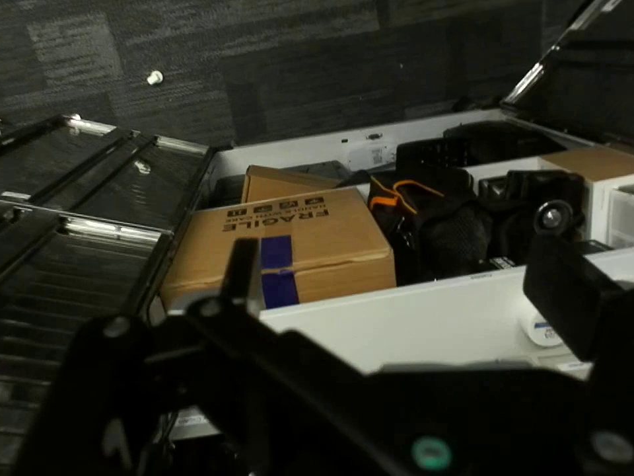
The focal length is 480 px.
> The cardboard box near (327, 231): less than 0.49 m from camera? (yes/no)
no
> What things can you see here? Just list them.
Cardboard boxes, black items, an orange cord or strap, a white storage unit, dark panels, carpet
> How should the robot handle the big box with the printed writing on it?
Lift it gently and keep it steady, since it is marked fragile.
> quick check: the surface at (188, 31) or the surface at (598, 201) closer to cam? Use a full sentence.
Looking at the surface at (188, 31) and the surface at (598, 201), the camera sits closer to the surface at (598, 201).
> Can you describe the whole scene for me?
An open white cabinet or drawer unit holds packaging and a jumble of black items, with dark doors or panels on either side. The floor around it is dark patterned carpet. Blurry black parts of the gripper fill the front of the view.
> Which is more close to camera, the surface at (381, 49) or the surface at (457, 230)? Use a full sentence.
In the comparison between the surface at (381, 49) and the surface at (457, 230), the closer to the camera is the surface at (457, 230).
